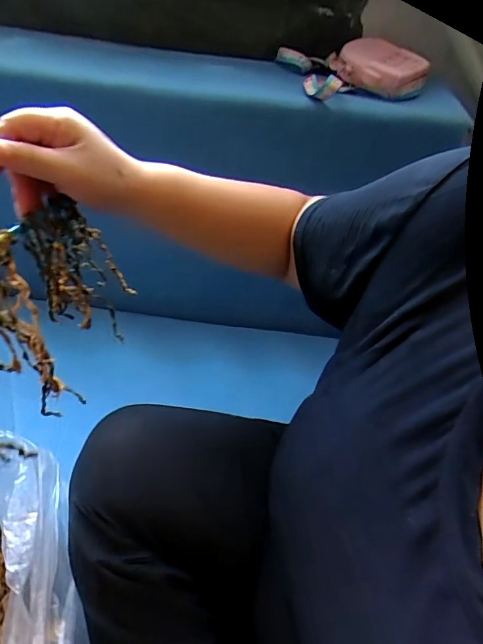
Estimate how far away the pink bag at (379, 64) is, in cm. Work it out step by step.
Edges: (339, 51), (423, 85)
Physical size ≈ 13.3 cm
Apparent size = √((423 - 339)² + (85 - 51)²) = 91 px
Focal length ≈ 420 px
Depth = focal length · physical size / apparent size = 420 · 13.3 / 91 = 61.4 cm
